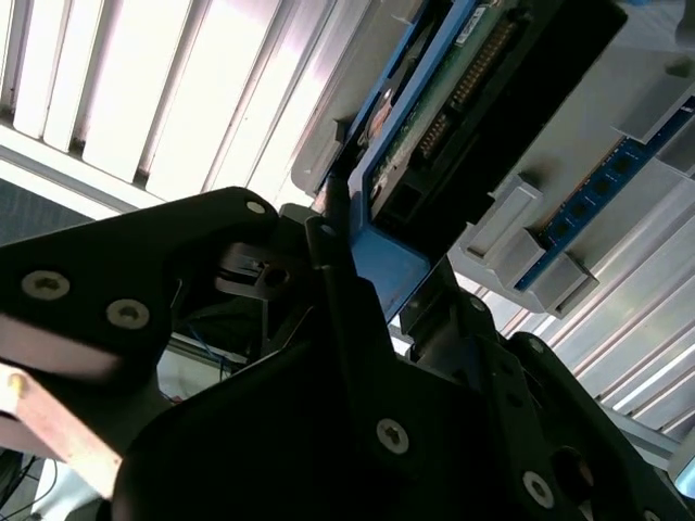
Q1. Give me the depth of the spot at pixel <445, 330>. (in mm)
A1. 115 mm.

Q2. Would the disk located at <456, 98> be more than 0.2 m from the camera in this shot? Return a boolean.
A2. False

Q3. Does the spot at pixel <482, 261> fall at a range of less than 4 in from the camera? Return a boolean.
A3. False

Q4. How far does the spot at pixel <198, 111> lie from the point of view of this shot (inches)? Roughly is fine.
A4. 10 in.

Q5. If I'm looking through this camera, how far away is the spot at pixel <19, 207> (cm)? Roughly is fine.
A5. 119 cm.

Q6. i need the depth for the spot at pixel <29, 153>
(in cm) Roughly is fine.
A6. 26 cm.

